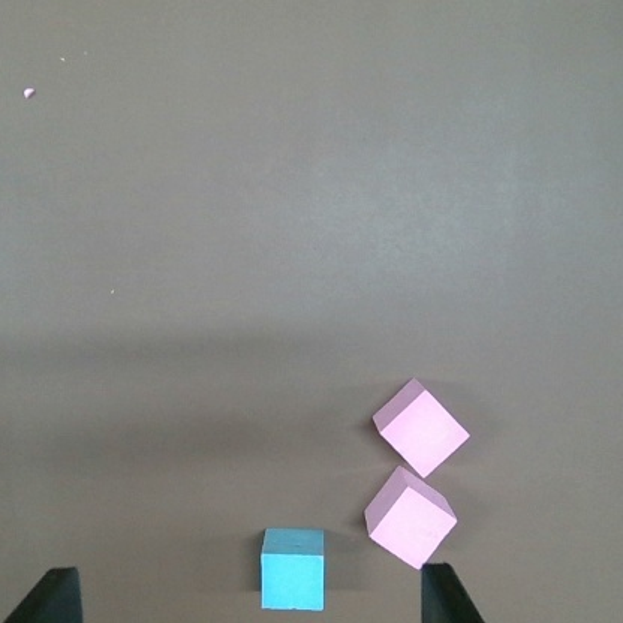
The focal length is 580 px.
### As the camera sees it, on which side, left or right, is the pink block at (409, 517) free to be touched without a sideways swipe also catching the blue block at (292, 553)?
Right

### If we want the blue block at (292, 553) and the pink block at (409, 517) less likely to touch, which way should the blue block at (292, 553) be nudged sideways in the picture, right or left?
Left

